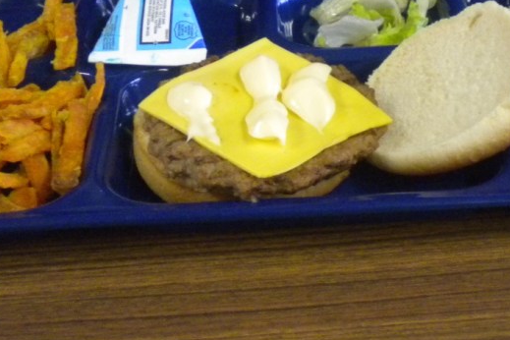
What's the physical length of the burger on bun at (x=255, y=128)?
A. 44 millimeters
B. 68 millimeters
C. 105 millimeters
Answer: C
How far is the burger on bun at (x=255, y=128) from where the picture was taken?
A. 2205 millimeters
B. 1072 millimeters
C. 521 millimeters
Answer: C
Could you work out the distance between the hamburger patty at (x=238, y=179) and the cheese slice on burger at (x=243, y=103)?
A. 12 millimeters
B. 6 millimeters
C. 23 millimeters
D. 45 millimeters
Answer: D
Estimate depth: the whole grain bun at (x=195, y=195).
A. 522 millimeters
B. 1102 millimeters
Answer: A
